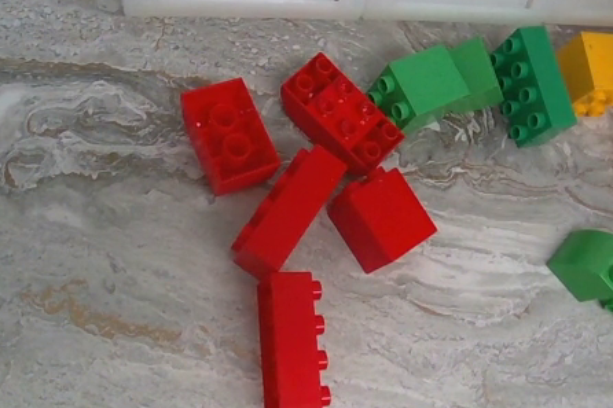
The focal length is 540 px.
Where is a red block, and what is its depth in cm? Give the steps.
Position in the image: (230, 139)
Edges: (208, 87), (250, 185)
Apparent span = √((250 - 208)² + (185 - 87)²) = 107 px
Physical span ≈ 5.0 cm
Depth = focal length · physical span / apparent span = 540 · 5.0 / 107 = 25.2 cm
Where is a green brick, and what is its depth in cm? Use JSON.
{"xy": [538, 109], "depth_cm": 31.0}
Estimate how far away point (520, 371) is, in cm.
30.2
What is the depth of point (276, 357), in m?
0.23
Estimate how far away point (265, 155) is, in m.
0.26
